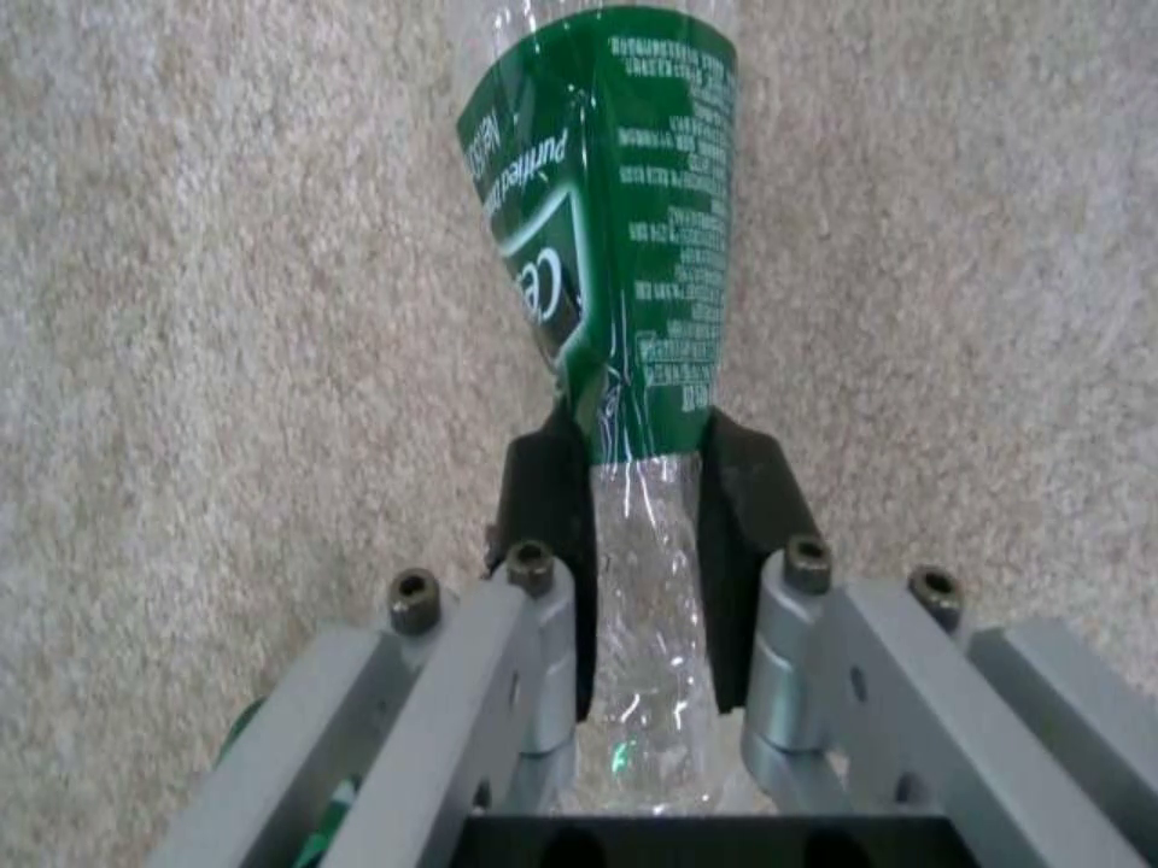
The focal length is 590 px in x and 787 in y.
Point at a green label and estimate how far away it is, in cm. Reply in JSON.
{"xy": [597, 130], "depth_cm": 9.9}
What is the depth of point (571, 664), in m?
0.086
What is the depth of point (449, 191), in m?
0.165
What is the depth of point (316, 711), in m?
0.065
